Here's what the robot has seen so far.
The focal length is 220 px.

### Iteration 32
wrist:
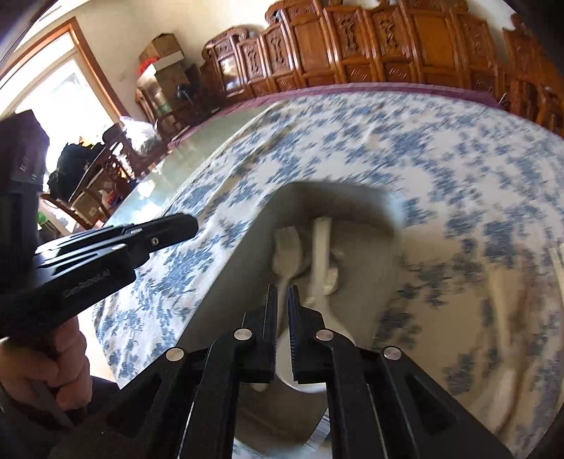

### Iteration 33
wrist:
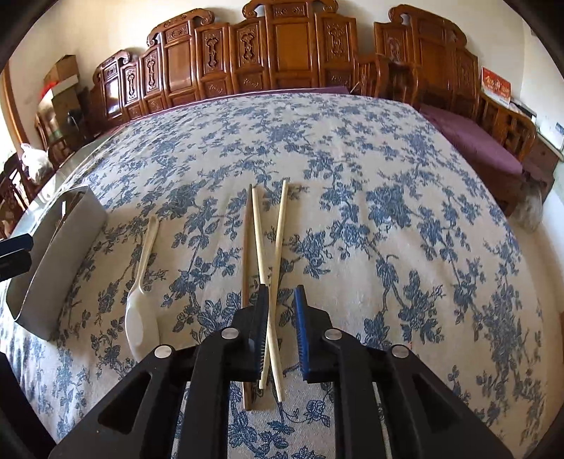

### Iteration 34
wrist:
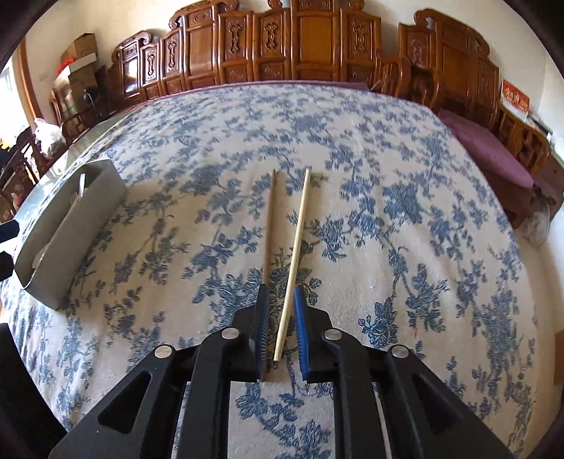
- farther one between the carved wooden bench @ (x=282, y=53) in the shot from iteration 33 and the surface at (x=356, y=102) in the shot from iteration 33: the carved wooden bench @ (x=282, y=53) in the shot from iteration 33
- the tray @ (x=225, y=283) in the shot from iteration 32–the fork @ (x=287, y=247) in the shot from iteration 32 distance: 2.7 in
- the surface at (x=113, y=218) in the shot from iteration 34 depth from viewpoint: 8.7 in
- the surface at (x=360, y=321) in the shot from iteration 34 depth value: 5.4 in
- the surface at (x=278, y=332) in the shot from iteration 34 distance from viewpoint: 5.2 in
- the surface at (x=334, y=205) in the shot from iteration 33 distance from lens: 8.2 in
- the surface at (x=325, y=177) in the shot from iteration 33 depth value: 9.4 in
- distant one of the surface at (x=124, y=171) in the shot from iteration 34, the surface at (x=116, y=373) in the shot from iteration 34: the surface at (x=124, y=171) in the shot from iteration 34
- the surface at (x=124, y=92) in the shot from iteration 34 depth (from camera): 46.8 in
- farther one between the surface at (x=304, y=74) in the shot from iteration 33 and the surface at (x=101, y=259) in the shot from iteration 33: the surface at (x=304, y=74) in the shot from iteration 33
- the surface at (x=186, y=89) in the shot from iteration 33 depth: 42.2 in
